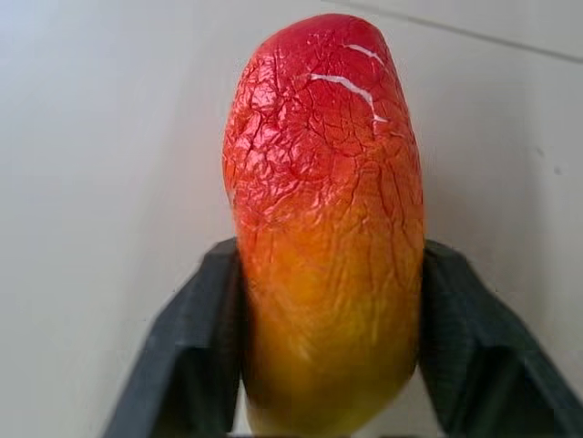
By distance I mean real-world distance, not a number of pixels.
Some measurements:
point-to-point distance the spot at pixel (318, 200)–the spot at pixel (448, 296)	3.0cm
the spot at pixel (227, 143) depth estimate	8.5cm
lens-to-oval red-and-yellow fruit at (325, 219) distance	6.7cm
